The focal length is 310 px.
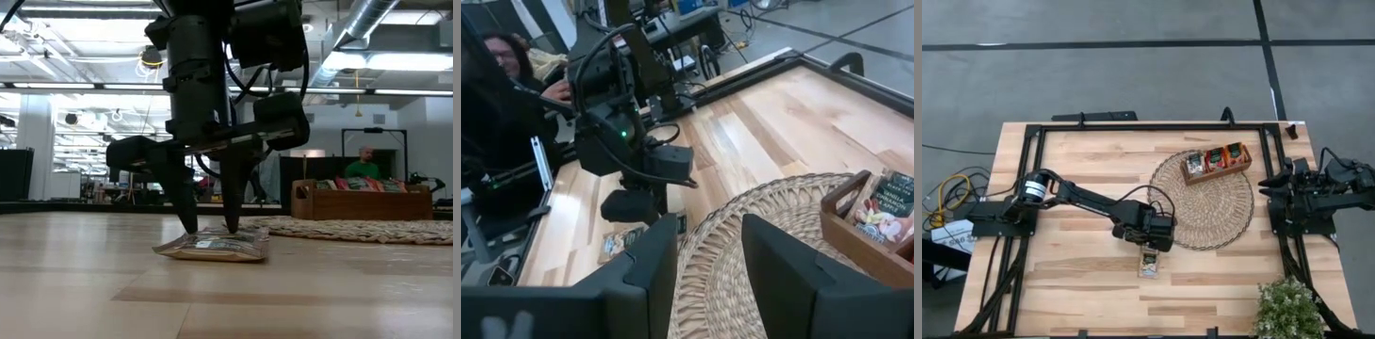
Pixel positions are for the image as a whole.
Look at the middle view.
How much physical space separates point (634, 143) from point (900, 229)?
302mm

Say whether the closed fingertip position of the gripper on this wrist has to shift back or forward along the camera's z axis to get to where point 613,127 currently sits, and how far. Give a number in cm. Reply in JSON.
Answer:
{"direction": "forward", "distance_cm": 23.7}

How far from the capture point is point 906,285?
0.28m

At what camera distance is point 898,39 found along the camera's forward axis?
2734mm

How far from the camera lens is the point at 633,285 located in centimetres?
5.8

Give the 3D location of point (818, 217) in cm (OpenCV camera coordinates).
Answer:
(17.3, 6.3, 40.6)

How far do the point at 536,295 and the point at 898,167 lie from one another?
0.50 m

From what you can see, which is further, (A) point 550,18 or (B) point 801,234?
(A) point 550,18

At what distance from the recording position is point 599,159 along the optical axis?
34.8 cm

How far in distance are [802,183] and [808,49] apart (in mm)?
3234

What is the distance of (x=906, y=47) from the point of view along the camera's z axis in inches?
100.85

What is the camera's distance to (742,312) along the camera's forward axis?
0.34 meters

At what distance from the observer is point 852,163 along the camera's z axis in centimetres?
46.6

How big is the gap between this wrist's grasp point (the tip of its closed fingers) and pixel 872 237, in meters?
0.28

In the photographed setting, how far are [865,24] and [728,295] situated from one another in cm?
381.5

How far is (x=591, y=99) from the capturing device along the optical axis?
0.38 metres

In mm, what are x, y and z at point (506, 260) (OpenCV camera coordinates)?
(-323, 163, 534)

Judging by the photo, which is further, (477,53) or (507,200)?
(507,200)

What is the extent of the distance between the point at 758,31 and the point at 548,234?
441.1 centimetres

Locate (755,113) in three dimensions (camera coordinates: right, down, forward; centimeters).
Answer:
(15.5, -12.7, 69.9)

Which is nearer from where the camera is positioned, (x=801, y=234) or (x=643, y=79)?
(x=801, y=234)

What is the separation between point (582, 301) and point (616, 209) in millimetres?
381

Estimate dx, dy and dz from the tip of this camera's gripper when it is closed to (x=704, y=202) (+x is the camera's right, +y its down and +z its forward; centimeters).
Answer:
(2.1, 3.7, 40.6)

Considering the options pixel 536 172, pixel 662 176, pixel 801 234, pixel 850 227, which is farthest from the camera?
pixel 536 172

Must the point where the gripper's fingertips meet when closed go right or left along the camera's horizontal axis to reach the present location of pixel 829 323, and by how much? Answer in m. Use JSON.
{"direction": "right", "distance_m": 0.017}

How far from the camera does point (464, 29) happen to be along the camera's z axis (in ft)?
2.14

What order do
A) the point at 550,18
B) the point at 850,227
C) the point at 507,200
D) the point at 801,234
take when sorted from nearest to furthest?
the point at 850,227, the point at 801,234, the point at 507,200, the point at 550,18
